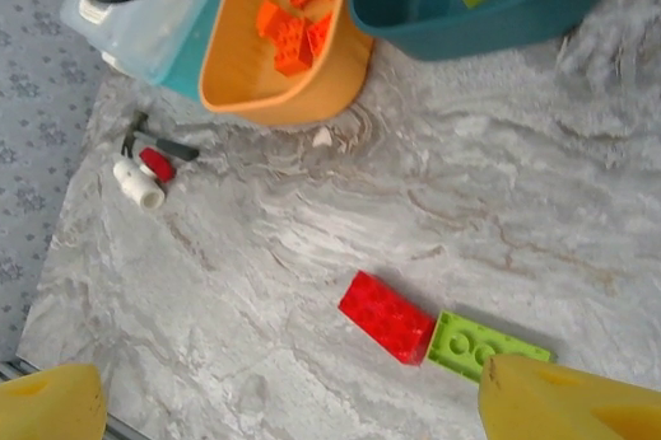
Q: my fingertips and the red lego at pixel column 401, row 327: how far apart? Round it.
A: about 23 cm
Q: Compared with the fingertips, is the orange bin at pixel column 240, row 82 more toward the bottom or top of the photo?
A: top
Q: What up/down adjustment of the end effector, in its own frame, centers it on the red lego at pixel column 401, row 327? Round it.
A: 13 cm down
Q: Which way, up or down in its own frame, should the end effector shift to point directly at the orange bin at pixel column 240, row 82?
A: down
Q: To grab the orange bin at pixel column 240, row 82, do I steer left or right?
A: left
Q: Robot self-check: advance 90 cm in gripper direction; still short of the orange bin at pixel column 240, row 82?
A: no
